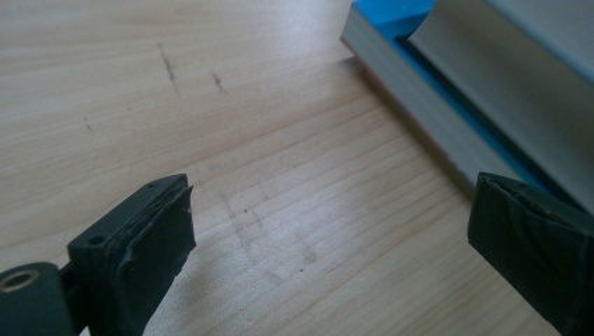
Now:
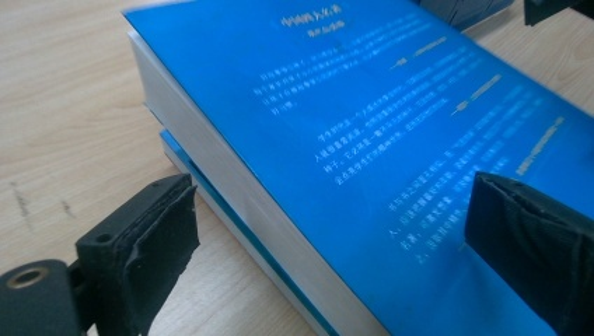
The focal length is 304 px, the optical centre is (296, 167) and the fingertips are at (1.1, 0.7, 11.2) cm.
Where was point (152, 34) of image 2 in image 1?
out of view
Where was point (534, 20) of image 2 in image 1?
out of view
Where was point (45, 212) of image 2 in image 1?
[194, 80]
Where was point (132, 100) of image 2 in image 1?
out of view
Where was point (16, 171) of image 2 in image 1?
[163, 34]
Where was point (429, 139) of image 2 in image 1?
out of view
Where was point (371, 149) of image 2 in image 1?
out of view
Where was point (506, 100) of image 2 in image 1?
out of view
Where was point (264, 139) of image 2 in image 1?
out of view
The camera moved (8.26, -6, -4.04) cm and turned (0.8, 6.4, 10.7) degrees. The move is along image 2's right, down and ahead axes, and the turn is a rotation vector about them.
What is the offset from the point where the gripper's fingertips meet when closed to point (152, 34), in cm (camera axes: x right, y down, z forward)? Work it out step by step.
Match in image 1: out of view, so can't triangulate
Estimated depth ≈ 13.1 cm
Right of the camera = (x - centre x) · depth / focal length = (152 - 296) · 13.1 / 304 = -6.2 cm
Down from the camera = (y - centre y) · depth / focal length = (34 - 167) · 13.1 / 304 = -5.7 cm
From the fingertips = (right, down, depth) - fingertips = (-6.2, -5.7, 13.1) - (1.1, 0.7, 11.2) = (-7.3, -6.4, 1.9) cm
Would the fingertips close on that exact spot? no
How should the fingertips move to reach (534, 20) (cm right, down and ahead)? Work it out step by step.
Match in image 1: out of view, so can't triangulate
Estimated depth ≈ 18.4 cm
Right of the camera ≈ 14.6 cm
Down from the camera ≈ -9.0 cm
From the fingertips = (right, down, depth) - fingertips = (14.6, -9.0, 18.4) - (1.1, 0.7, 11.2) = (13.5, -9.7, 7.2) cm
Would the fingertips close on that exact spot? no
